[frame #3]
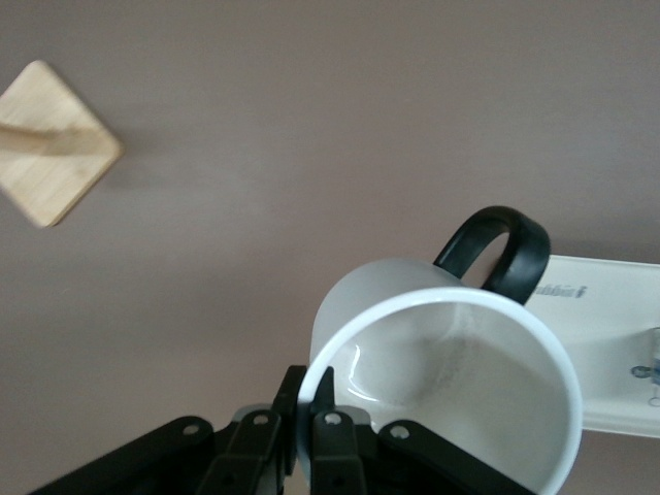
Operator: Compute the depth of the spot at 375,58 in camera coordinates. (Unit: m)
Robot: 0.489m
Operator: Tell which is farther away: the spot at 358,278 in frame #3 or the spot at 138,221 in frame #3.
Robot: the spot at 138,221 in frame #3
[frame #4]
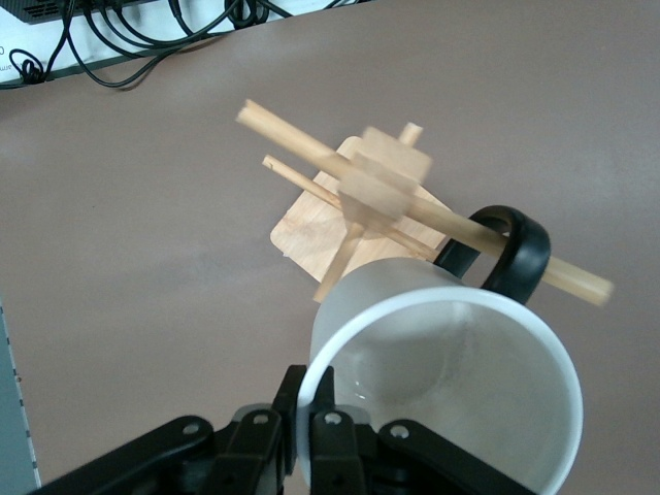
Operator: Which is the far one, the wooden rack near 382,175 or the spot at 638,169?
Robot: the spot at 638,169
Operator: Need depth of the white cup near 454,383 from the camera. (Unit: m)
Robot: 0.207m
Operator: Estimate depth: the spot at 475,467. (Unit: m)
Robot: 0.095m
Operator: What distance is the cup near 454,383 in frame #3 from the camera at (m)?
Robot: 0.204m
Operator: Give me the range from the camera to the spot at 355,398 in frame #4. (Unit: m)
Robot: 0.216m
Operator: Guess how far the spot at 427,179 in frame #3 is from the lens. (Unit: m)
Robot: 0.500m
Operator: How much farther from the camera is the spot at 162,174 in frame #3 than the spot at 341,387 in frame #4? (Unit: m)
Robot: 0.312m
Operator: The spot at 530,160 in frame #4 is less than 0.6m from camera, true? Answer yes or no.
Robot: yes
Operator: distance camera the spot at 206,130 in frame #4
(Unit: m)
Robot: 0.491m
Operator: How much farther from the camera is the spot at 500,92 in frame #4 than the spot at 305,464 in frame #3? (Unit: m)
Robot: 0.339m
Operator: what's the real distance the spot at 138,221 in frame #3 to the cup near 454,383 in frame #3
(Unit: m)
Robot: 0.480m
